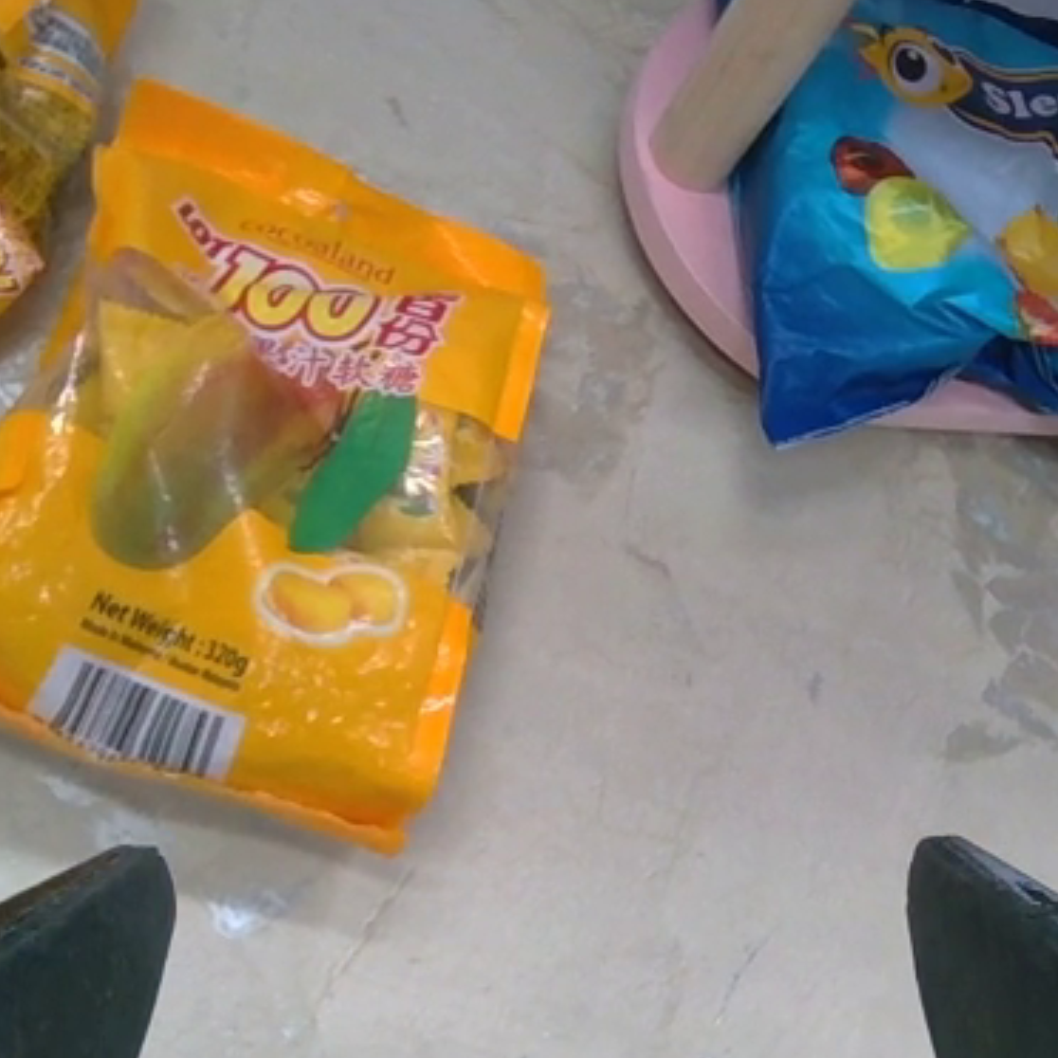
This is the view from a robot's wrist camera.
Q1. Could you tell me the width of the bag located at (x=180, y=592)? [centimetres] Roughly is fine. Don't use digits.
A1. eleven centimetres

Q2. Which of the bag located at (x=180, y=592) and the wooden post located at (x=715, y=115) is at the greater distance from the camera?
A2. the wooden post

